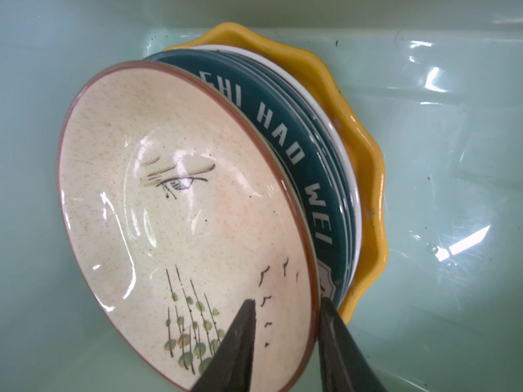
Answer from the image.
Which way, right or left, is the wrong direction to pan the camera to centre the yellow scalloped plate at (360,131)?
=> left
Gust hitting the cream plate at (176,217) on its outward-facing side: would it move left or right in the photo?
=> right
